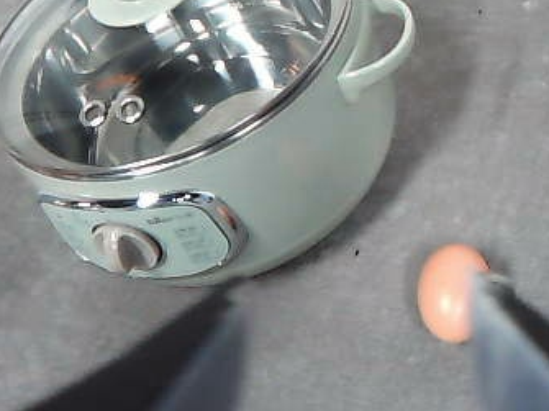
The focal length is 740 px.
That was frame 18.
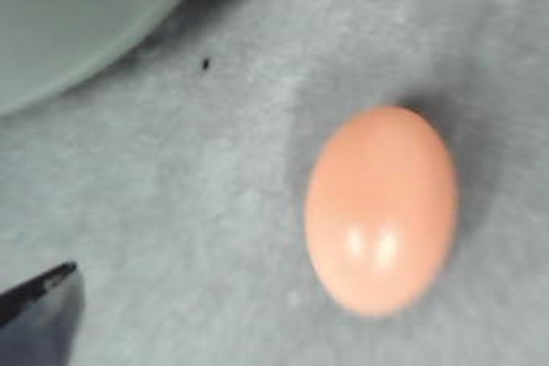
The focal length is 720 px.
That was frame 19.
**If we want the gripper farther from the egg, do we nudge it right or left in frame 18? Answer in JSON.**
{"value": "left"}

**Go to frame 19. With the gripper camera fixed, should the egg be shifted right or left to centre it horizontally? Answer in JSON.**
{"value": "left"}

